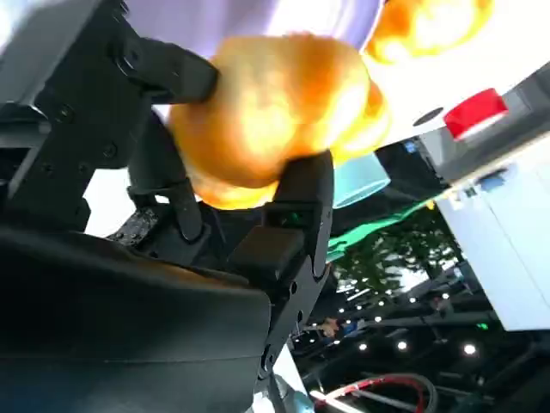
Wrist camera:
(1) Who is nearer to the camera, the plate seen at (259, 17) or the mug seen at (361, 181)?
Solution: Going with the plate.
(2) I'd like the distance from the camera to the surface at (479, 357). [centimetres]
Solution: It's about 389.4 centimetres away.
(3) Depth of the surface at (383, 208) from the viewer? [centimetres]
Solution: Estimated at 97.1 centimetres.
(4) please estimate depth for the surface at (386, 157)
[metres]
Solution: Roughly 1.012 metres.
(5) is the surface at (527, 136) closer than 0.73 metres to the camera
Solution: no
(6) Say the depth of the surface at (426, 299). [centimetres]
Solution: I'd estimate 466.2 centimetres.
